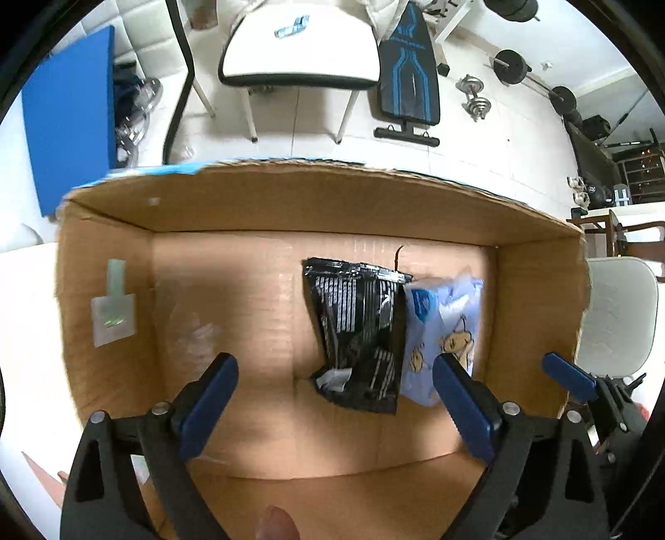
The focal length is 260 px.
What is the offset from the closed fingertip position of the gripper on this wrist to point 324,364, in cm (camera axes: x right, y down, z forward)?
(-0.8, 3.3, 7.0)

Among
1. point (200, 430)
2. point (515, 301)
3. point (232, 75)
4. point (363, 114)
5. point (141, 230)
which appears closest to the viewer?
point (200, 430)

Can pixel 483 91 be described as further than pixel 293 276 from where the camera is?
Yes

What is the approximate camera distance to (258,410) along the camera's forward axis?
0.200 metres

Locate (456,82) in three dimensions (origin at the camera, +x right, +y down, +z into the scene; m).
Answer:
(0.647, -1.063, 0.941)

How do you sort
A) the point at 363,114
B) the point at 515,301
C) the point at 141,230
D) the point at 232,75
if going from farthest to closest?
the point at 363,114
the point at 232,75
the point at 515,301
the point at 141,230

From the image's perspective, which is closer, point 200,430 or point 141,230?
point 200,430

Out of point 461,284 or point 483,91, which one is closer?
point 461,284

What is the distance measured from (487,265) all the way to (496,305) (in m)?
0.042

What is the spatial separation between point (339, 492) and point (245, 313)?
19.9cm

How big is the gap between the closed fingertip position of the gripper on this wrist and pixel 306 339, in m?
0.075

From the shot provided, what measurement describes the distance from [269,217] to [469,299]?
0.154m

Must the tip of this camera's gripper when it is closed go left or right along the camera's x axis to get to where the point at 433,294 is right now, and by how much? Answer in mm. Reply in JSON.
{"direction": "right", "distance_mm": 68}

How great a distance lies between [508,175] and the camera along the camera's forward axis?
3.397ft

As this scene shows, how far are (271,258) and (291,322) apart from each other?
0.052 meters

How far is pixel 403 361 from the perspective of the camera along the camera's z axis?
0.199 m

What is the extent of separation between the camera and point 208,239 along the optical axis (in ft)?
0.594

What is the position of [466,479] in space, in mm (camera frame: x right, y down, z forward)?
(138, 208, 179)

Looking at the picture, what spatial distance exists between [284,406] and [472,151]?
1.282m

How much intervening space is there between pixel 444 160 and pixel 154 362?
3.838 feet

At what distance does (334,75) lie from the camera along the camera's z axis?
474mm

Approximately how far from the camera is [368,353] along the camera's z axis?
192 millimetres

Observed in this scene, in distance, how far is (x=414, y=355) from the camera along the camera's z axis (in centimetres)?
18.5

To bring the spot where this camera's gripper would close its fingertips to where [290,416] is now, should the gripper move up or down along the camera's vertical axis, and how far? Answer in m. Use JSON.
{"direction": "down", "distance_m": 0.087}

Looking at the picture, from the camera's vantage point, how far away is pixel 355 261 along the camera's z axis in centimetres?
20.1

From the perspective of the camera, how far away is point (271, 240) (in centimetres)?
19.0

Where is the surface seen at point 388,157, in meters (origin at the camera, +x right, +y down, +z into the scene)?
(0.209, -0.487, 0.911)
